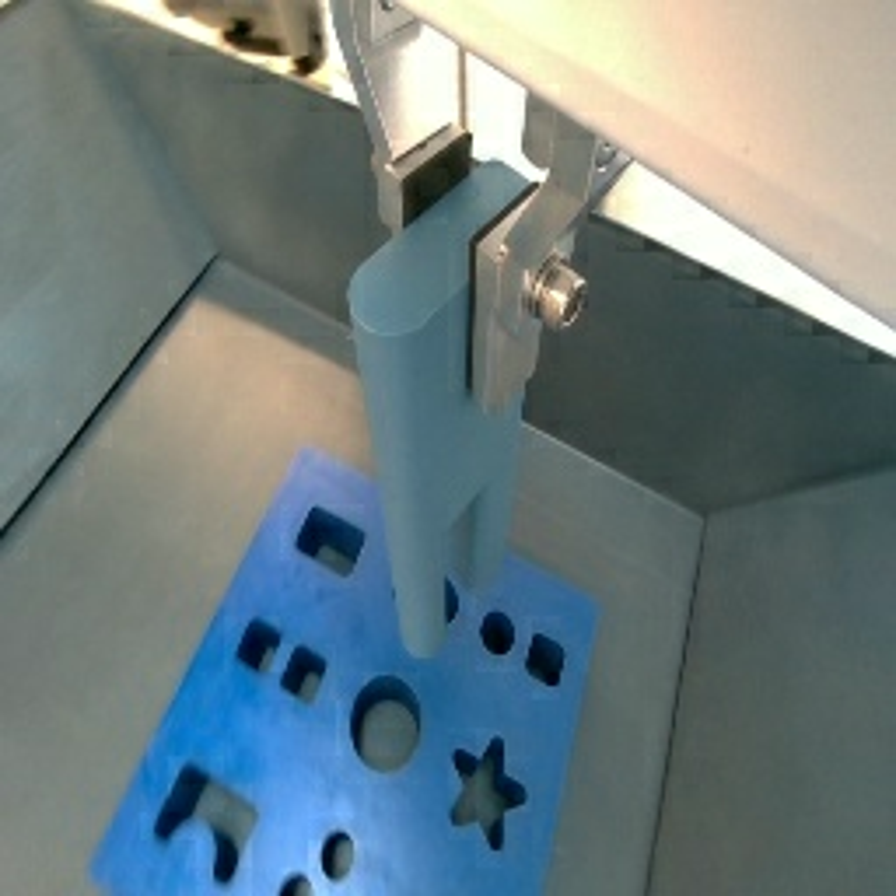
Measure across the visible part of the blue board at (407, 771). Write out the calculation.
Real span ≈ 22.6 cm
Opposite edges: (195, 663), (550, 844)
Span in pixels = sqrt((550 - 195)^2 + (844 - 663)^2) = 398 px
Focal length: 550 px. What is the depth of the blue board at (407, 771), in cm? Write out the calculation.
Depth = focal length * real span / span in pixels = 550 * 22.6 / 398 = 31.2 cm
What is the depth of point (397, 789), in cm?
31.4
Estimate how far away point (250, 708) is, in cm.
32.7
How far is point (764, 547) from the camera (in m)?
0.403
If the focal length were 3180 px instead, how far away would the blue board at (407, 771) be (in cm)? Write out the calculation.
Depth = focal length * real span / span in pixels = 3180 * 22.6 / 398 = 180.6 cm
